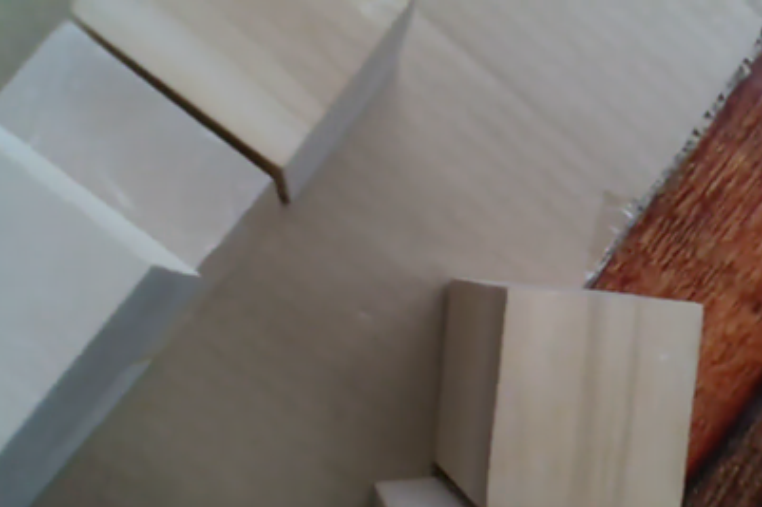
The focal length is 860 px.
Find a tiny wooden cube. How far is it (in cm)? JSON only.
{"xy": [569, 359], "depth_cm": 22.6}
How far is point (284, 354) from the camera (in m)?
0.27
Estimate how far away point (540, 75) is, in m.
0.28
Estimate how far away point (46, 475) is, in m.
0.24
